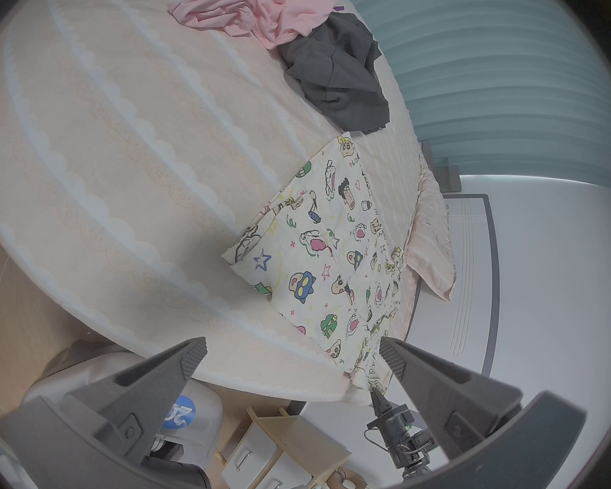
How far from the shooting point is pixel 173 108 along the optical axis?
126 millimetres

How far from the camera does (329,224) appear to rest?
289 millimetres

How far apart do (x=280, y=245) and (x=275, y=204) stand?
54mm

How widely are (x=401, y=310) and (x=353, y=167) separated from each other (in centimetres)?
68.6

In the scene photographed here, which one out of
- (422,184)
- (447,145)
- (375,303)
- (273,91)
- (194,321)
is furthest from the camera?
(447,145)

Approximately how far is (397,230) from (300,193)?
1.533 ft

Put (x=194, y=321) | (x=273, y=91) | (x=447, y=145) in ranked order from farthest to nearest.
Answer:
(x=447, y=145), (x=273, y=91), (x=194, y=321)

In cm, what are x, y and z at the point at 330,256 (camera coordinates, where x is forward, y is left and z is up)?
(28.2, -3.9, -1.9)

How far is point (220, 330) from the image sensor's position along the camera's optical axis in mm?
172

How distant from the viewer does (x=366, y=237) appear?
39.9cm

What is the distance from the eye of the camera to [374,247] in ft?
1.418

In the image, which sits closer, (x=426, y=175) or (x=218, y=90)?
(x=218, y=90)

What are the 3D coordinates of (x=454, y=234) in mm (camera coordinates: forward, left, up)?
(970, -941, 73)

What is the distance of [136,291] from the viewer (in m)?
0.114

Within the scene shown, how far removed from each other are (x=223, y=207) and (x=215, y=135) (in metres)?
0.079

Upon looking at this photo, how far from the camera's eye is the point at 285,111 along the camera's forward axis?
0.225 metres

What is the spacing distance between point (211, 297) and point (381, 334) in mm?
542

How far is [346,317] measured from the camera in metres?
0.347

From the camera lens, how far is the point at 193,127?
0.145 m

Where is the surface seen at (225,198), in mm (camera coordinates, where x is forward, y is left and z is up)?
(176, 82, 49)

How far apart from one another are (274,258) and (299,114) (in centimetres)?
21.9

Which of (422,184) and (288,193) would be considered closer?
(288,193)
